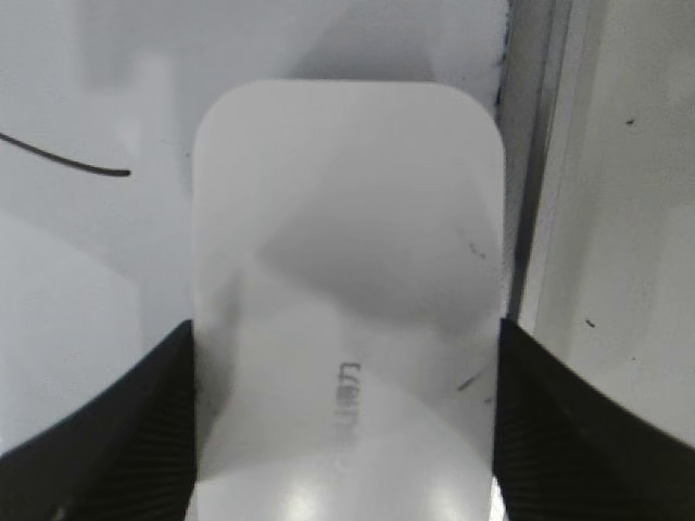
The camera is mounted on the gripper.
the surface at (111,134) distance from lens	5.0 in
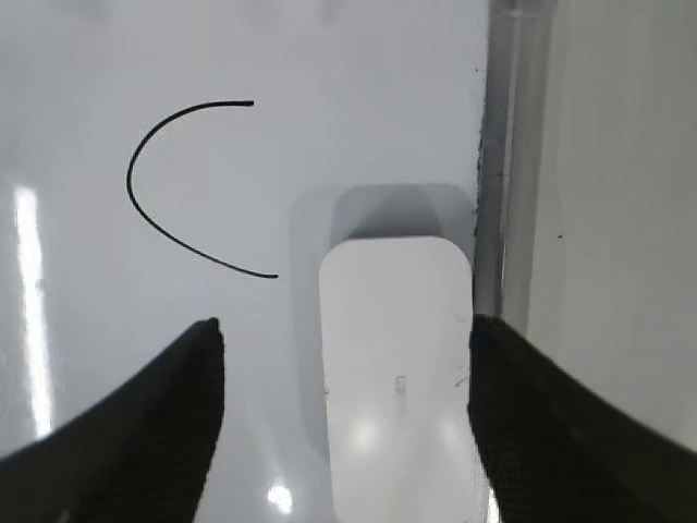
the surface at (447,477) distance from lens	8.9 in
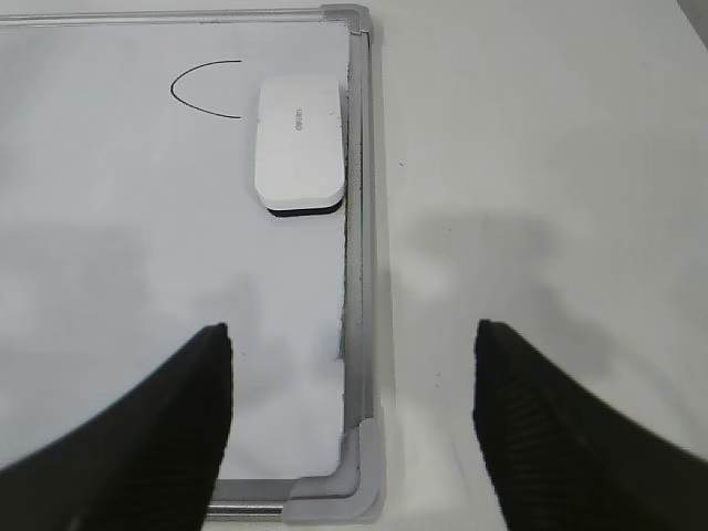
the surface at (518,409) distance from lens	3.7 in
